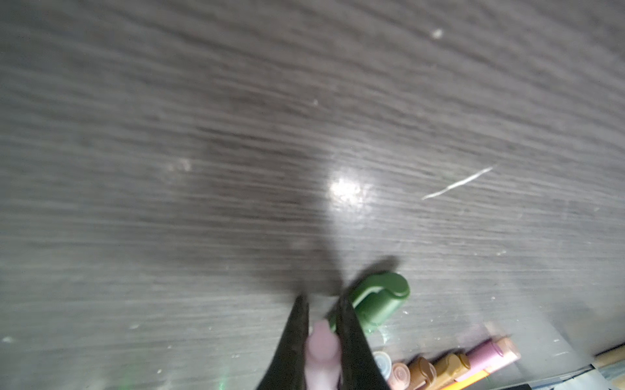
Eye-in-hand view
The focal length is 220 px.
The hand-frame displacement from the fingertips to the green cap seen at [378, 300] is 1 inch right, 0 inches up and 0 inches back.
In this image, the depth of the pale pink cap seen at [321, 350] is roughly 3 inches.
